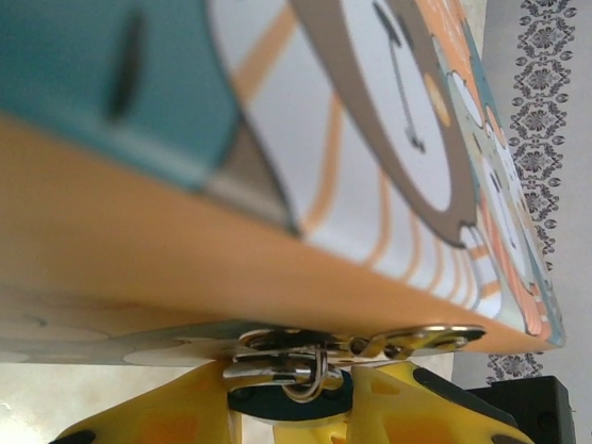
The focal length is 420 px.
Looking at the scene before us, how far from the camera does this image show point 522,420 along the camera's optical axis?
0.143 m

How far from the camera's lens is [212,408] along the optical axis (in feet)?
0.229

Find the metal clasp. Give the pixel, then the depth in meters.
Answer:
(424, 341), 0.073 meters

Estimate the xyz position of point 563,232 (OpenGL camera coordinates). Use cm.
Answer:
(37.3, -1.5, -58.4)

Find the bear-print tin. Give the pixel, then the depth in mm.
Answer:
[116, 223], 36 mm

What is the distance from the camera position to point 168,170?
31 mm

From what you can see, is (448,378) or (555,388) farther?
(448,378)

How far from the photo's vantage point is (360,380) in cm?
8.2

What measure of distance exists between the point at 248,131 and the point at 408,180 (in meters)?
0.028

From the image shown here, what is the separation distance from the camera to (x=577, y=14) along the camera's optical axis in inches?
23.46

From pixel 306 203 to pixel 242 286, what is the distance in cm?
1.6

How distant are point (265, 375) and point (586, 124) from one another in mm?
665

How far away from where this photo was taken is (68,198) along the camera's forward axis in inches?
1.27

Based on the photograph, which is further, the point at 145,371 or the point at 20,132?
the point at 145,371

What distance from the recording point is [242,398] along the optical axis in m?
0.083

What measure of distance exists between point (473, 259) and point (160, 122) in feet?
0.182

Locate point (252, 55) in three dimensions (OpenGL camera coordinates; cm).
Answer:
(-0.4, 1.6, -4.0)

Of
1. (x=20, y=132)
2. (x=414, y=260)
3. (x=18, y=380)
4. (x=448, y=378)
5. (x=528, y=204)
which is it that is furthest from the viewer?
(x=528, y=204)

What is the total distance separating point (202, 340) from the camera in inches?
3.01
